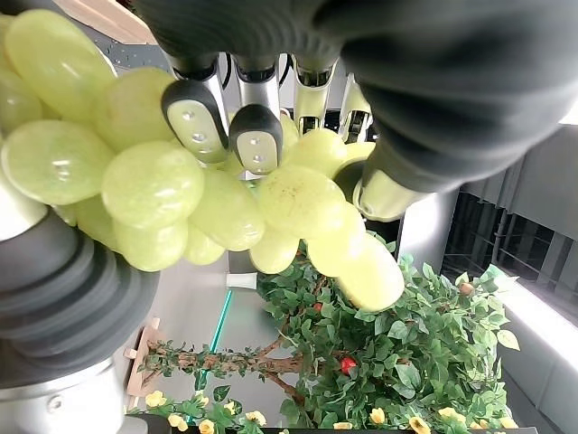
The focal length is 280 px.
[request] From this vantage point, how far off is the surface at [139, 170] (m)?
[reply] Roughly 0.087 m.
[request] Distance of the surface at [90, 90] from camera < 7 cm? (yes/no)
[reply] No.
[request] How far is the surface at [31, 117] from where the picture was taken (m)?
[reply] Roughly 0.097 m.
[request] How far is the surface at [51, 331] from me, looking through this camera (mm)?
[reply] Roughly 122 mm.
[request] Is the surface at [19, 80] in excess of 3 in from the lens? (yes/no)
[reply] Yes.
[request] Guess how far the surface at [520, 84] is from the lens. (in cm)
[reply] Roughly 4.5 cm.
